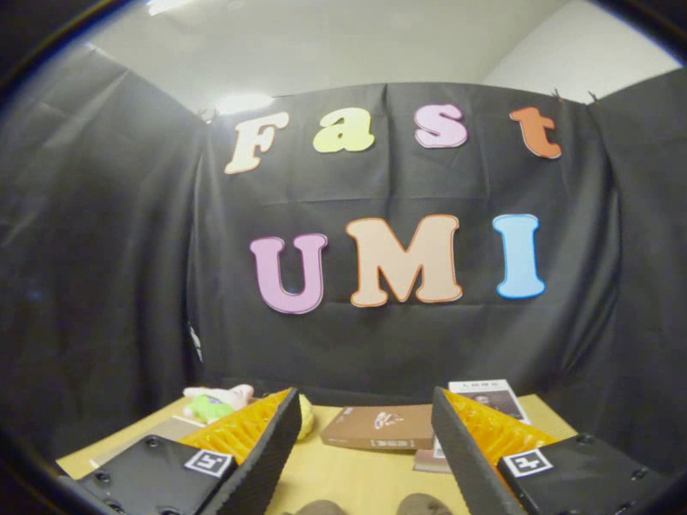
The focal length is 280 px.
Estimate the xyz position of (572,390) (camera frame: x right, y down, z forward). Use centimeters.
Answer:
(82.3, 53.7, 64.6)

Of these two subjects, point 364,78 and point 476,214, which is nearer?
point 476,214

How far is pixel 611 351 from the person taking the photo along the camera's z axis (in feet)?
1.919

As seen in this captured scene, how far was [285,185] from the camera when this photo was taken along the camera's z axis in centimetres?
101.6

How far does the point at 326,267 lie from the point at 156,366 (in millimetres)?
842

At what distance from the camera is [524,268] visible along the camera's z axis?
30.63 inches

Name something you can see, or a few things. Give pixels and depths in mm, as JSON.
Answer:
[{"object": "pale wooden table", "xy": [370, 488], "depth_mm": 347}]

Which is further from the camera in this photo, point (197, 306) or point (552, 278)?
point (197, 306)

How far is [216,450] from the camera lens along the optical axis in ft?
0.239

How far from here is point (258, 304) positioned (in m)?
1.003

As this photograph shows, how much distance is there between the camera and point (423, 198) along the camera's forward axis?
0.885 meters

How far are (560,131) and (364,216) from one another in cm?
91.7

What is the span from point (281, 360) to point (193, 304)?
46.0cm

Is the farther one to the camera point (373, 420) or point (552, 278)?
point (552, 278)

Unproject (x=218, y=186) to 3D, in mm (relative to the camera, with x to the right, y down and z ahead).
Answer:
(-538, -354, 1089)

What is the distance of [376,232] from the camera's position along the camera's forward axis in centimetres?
90.8

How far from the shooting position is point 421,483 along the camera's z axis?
0.340 meters

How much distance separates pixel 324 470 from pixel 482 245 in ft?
2.783
